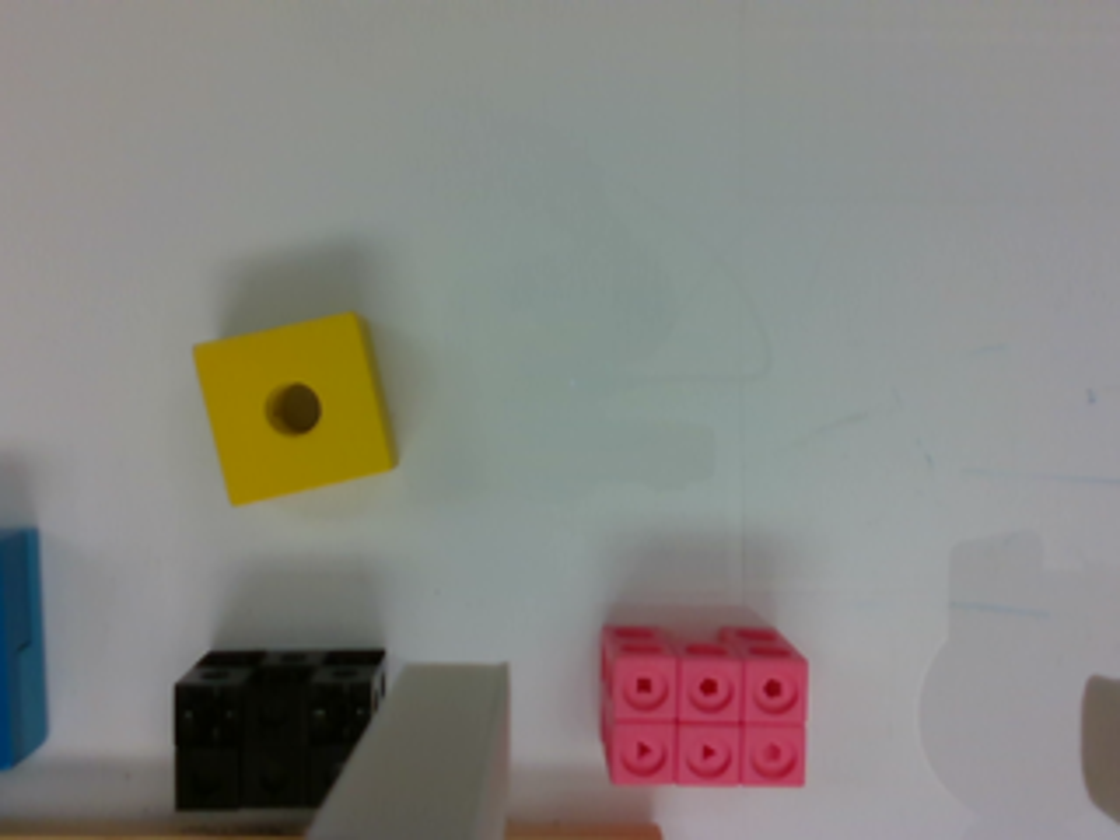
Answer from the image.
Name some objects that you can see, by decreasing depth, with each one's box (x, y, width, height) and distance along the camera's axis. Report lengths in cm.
1. black cube block: [196, 651, 70, 17], 34.4 cm
2. yellow block with hole: [192, 312, 204, 192], 34.2 cm
3. blue block: [0, 528, 49, 242], 33.8 cm
4. pink cube block: [742, 724, 63, 64], 32.8 cm
5. pink cube block: [676, 724, 66, 64], 32.7 cm
6. pink cube block: [606, 707, 70, 81], 32.6 cm
7. pink cube block: [721, 626, 87, 98], 32.5 cm
8. pink cube block: [679, 644, 63, 80], 32.3 cm
9. pink cube block: [602, 626, 77, 95], 32.2 cm
10. black cube block: [312, 651, 73, 95], 32.2 cm
11. black cube block: [242, 746, 70, 62], 32.2 cm
12. black cube block: [175, 749, 67, 63], 32.2 cm
13. black cube block: [308, 746, 46, 62], 32.1 cm
14. black cube block: [245, 651, 81, 95], 32.0 cm
15. black cube block: [175, 665, 77, 84], 31.9 cm

